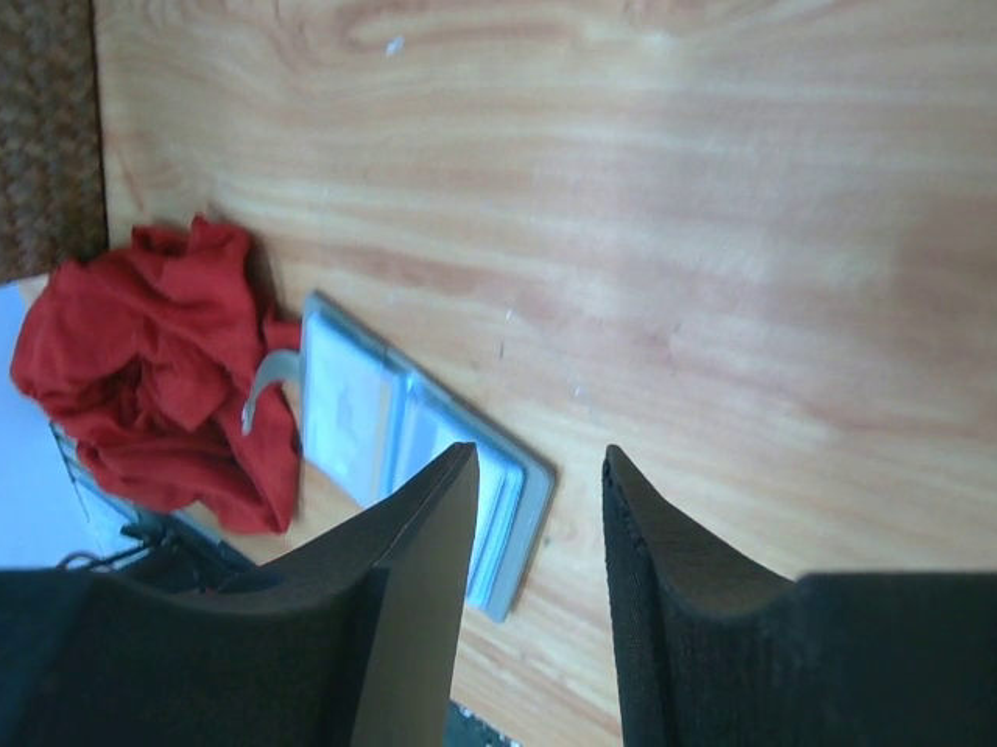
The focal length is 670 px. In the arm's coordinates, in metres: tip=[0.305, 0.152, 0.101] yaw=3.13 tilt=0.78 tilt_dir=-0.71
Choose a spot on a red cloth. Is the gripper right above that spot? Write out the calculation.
Red cloth: pixel (151, 330)
Spot straight below the gripper: (703, 350)
Offset right in the picture: about -0.319 m
Offset up in the picture: about -0.052 m (as if seen from straight overhead; perspective puts the point's pixel above the landing spot)
Picture right, in the arm's axes = (cos(yaw), sin(yaw)) = (cos(3.13), sin(3.13)) = (-1.000, 0.012)
Picture up, in the arm's axes = (-sin(yaw), cos(yaw)) = (-0.012, -1.000)
Move = offset right * picture right + offset up * picture up = -0.319 * (-1.000, 0.012) + (-0.052) * (-0.012, -1.000) = (0.320, 0.048) m
Goal = tip + move = (0.305, 0.152) + (0.320, 0.048) = (0.625, 0.200) m
Length of the move = sqrt(0.320^2 + 0.048^2) = 0.324 m
Lined up (within 0.02 m)? 0.324 >= 0.02, so no
